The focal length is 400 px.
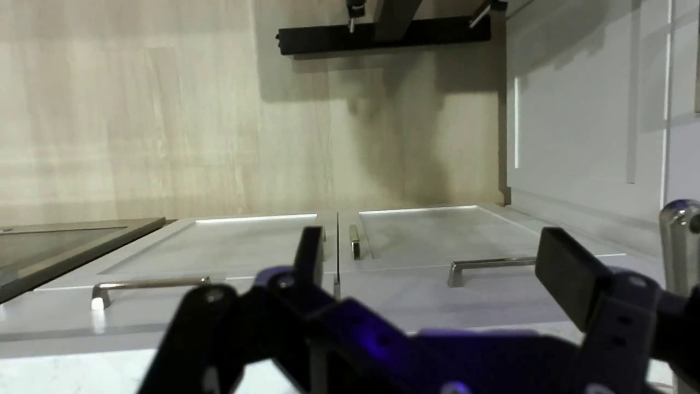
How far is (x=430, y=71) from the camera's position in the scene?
1.255 m

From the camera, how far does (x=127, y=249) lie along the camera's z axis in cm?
79.7

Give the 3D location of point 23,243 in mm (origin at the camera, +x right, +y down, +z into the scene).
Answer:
(-809, 113, 984)

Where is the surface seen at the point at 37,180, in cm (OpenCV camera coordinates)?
(-102.6, -5.5, 130.3)

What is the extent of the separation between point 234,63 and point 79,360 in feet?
3.544

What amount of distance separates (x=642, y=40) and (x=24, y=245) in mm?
1325

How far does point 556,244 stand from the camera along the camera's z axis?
14.4cm

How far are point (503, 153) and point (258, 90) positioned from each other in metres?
0.805

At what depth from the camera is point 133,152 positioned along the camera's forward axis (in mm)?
1290

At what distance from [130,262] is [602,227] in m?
0.867

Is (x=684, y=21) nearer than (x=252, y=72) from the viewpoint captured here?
Yes

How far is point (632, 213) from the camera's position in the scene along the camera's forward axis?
2.205ft

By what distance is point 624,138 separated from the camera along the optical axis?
685mm

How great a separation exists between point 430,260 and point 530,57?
699mm

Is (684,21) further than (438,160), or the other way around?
(438,160)

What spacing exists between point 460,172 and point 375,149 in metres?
0.283

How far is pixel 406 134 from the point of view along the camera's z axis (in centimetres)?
128.1

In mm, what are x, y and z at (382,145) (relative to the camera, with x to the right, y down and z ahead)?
(92, -167, 1286)

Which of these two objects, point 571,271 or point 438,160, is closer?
point 571,271

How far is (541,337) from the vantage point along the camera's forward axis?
0.096 meters

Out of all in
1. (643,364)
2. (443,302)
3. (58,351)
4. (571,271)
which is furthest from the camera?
(443,302)

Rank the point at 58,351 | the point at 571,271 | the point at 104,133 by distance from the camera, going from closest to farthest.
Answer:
the point at 571,271 → the point at 58,351 → the point at 104,133

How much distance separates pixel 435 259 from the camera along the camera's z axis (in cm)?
63.5
